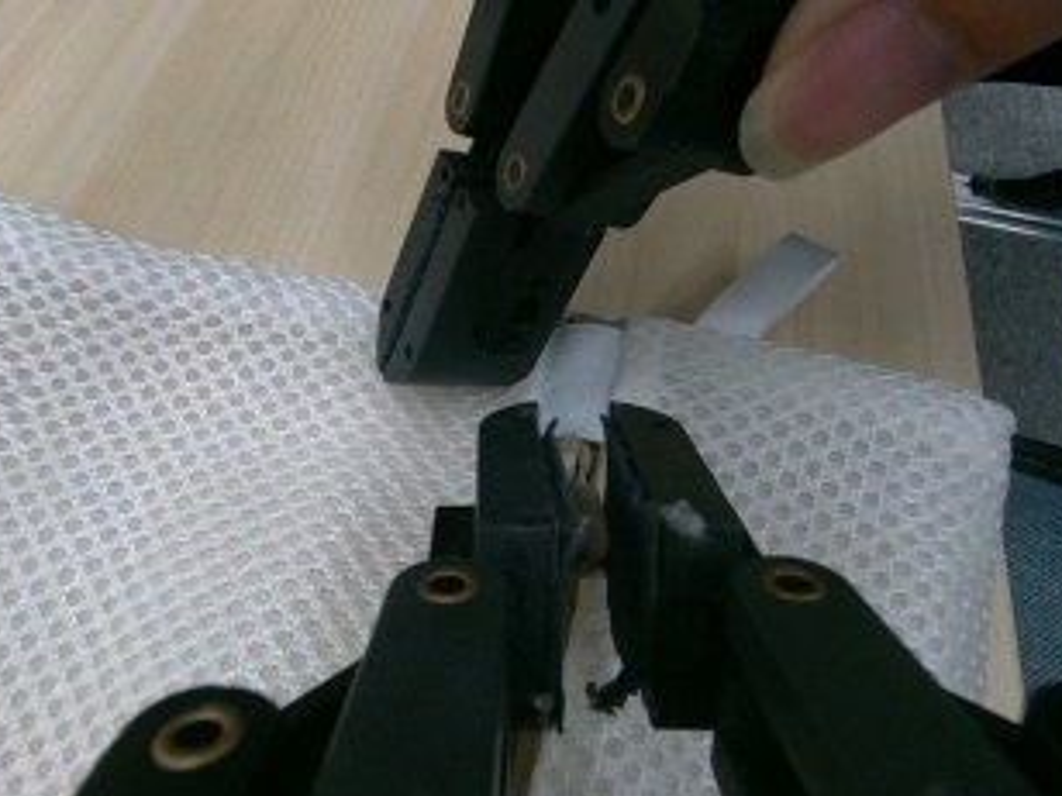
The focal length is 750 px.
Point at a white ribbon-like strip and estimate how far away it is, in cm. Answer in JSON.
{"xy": [770, 287], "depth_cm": 14.1}
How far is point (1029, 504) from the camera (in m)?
0.21
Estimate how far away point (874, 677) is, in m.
0.06
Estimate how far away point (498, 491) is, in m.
0.08
